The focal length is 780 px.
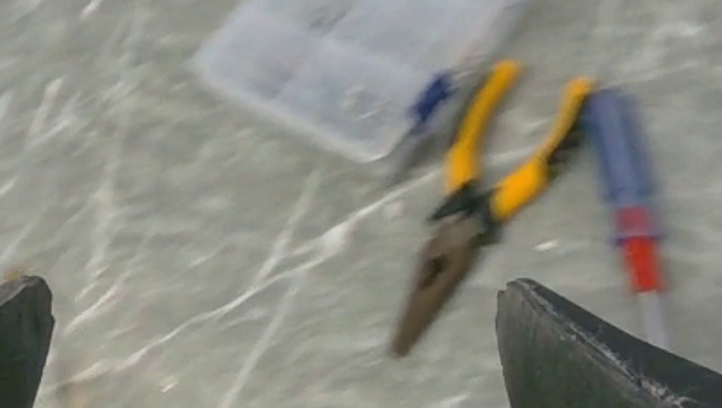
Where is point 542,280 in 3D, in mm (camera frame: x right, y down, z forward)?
(80, 34, 352)

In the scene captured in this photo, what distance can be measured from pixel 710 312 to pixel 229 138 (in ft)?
0.87

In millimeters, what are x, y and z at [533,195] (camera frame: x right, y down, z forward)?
(81, -4, 375)

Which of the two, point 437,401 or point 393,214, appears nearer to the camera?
point 437,401

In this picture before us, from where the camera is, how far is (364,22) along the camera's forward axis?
0.41 meters

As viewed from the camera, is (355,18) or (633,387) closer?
(633,387)

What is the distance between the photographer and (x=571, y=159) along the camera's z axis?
381 mm

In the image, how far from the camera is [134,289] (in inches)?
16.10

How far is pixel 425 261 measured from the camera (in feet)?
1.19

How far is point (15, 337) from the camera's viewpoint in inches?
5.00

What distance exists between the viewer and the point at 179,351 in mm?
382

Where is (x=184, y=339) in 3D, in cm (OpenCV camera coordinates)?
(-8.9, 6.8, 38.4)

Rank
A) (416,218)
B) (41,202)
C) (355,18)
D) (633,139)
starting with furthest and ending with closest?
1. (41,202)
2. (355,18)
3. (416,218)
4. (633,139)

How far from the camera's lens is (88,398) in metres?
0.38

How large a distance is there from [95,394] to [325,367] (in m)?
0.12

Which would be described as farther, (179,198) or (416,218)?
(179,198)

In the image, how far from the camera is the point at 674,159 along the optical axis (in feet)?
1.20

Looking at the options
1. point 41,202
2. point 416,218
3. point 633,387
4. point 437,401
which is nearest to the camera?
point 633,387

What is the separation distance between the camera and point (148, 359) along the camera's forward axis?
15.11 inches

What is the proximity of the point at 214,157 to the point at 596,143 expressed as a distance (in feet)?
0.68

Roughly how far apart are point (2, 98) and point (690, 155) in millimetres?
439

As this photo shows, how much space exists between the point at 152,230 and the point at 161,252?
1.7 centimetres

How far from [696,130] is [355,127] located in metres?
0.16
